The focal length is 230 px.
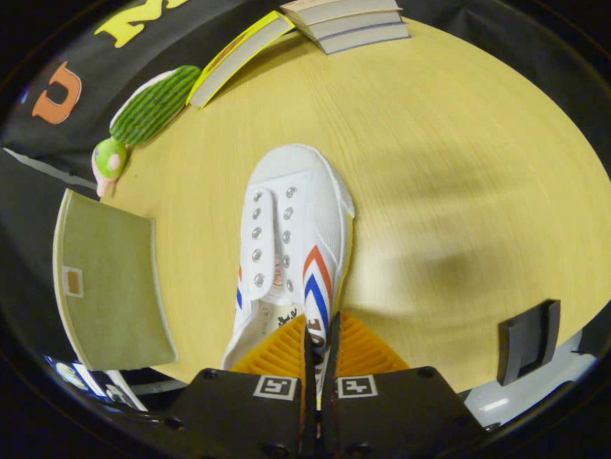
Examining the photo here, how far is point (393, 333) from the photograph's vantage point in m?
0.17

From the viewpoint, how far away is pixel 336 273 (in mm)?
138

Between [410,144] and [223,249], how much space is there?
9.69 inches

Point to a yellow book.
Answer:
(237, 54)

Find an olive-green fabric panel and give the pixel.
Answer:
(109,284)

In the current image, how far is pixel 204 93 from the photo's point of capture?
34.9cm

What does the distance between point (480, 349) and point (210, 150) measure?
0.45 m

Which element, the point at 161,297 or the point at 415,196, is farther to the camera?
the point at 161,297

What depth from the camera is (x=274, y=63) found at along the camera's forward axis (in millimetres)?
332

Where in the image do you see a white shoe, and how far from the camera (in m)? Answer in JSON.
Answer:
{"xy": [293, 243], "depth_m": 0.151}

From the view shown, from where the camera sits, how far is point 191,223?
0.29m

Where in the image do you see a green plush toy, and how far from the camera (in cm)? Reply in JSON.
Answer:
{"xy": [147, 114], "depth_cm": 36.4}

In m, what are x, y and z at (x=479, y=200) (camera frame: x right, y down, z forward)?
(0.156, -0.031, 0.161)

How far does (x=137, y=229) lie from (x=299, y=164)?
11.83 inches

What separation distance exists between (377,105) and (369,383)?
0.948 feet

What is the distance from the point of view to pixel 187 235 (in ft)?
0.96

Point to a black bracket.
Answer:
(527,340)

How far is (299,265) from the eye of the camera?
0.473 ft

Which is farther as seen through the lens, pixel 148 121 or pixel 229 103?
pixel 148 121

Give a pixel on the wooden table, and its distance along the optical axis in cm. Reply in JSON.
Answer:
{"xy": [460, 180], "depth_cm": 17.2}

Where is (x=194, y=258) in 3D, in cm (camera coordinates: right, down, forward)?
(-14.8, 4.4, 27.8)

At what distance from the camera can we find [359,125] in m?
0.23

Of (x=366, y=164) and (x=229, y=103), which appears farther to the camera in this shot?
(x=229, y=103)
